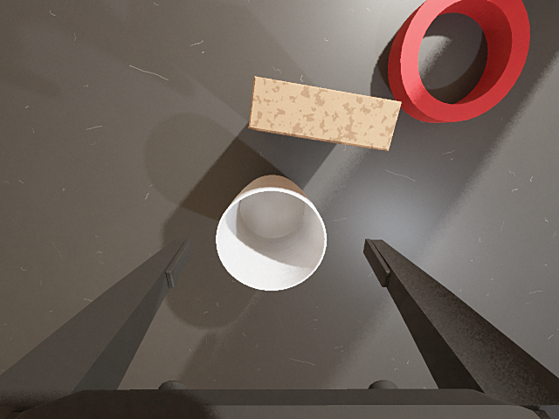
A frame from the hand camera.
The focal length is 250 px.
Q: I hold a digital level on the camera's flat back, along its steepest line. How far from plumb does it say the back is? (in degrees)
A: 73 deg
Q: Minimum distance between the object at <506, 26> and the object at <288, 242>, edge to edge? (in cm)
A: 12 centimetres
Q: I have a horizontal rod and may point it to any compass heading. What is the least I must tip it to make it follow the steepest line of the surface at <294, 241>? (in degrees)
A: 86 deg
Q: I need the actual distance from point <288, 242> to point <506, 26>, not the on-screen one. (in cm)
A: 25 centimetres
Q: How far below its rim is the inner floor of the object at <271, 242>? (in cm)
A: 9 centimetres
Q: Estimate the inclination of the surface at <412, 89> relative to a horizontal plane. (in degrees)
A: 0 deg
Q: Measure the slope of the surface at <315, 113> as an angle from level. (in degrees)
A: 0 deg
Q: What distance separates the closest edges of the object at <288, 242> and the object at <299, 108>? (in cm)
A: 3 centimetres
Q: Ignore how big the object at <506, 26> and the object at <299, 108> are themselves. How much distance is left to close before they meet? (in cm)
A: 5 centimetres
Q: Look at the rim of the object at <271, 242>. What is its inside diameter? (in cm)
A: 8 centimetres
